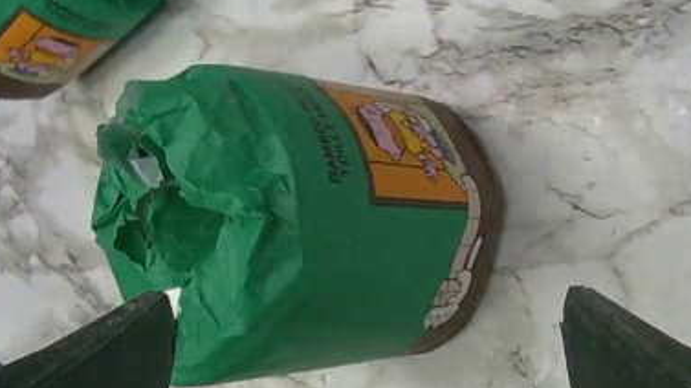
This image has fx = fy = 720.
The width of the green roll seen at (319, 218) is 10.0 cm.
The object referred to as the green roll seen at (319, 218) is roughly 15.6 cm long.
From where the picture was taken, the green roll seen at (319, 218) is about 21.2 cm away.
